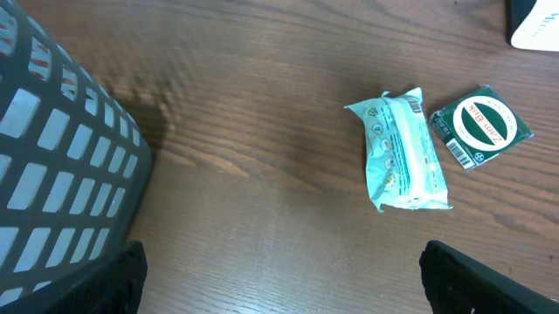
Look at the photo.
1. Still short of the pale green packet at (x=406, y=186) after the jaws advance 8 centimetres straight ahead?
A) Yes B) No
A
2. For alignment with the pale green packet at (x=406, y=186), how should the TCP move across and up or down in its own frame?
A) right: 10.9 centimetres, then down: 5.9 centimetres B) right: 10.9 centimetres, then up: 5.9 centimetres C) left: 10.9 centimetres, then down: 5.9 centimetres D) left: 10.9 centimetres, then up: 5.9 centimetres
A
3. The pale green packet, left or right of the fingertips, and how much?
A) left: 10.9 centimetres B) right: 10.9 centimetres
B
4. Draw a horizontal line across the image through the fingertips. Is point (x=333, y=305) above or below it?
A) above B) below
B
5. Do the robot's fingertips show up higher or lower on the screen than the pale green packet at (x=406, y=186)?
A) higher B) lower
B
